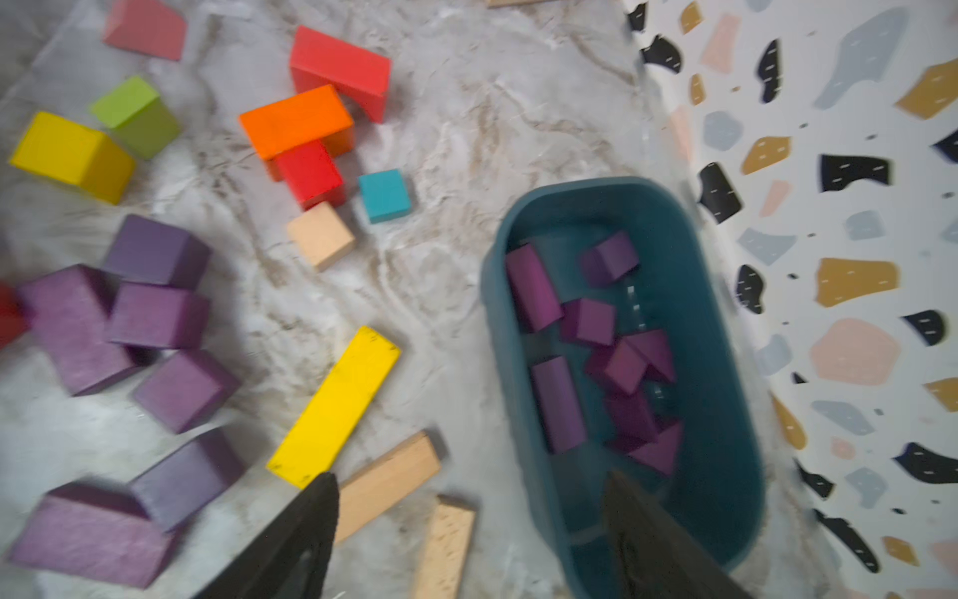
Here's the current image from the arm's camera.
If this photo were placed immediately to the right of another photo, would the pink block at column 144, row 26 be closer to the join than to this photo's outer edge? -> Yes
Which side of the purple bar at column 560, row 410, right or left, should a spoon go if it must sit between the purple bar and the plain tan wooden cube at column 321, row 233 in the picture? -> Left
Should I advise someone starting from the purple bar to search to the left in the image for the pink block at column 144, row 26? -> Yes
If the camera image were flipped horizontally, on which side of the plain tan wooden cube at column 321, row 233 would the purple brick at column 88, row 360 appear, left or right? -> Right
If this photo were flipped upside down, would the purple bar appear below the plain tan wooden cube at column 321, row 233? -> No
